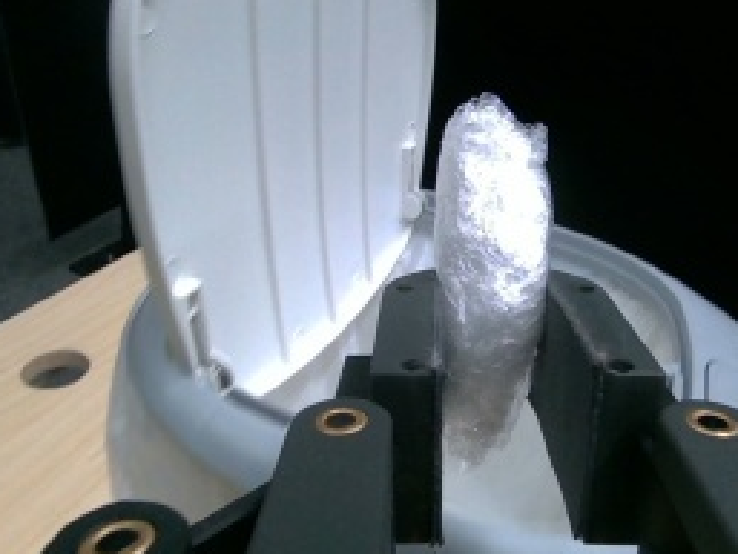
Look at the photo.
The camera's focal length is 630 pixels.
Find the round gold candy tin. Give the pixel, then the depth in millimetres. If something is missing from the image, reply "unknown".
unknown
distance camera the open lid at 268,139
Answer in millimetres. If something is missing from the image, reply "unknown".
188
